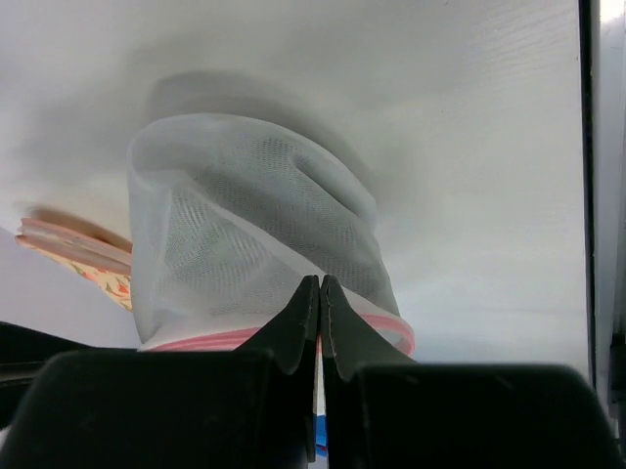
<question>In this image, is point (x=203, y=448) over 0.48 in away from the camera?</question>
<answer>yes</answer>
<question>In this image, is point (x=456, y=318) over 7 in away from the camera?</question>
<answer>yes</answer>
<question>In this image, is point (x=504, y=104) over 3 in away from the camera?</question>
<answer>yes</answer>
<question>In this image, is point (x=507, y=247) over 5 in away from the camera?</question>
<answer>yes</answer>
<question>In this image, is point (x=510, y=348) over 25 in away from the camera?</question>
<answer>no</answer>
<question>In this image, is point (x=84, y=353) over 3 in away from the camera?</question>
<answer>no</answer>
